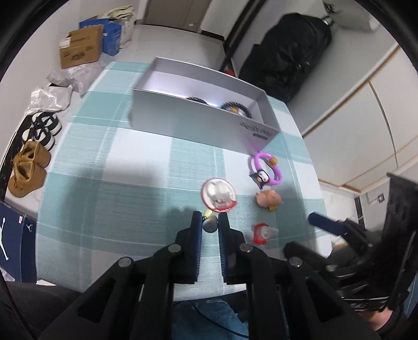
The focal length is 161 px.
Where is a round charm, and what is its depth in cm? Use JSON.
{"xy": [218, 195], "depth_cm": 18.3}
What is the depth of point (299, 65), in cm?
34.8
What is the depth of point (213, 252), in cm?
15.4
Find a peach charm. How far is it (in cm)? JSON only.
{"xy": [268, 199], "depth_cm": 19.0}
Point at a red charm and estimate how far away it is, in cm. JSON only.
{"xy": [262, 233], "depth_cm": 16.9}
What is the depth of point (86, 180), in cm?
13.5
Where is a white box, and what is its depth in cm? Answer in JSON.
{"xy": [198, 115], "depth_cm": 16.6}
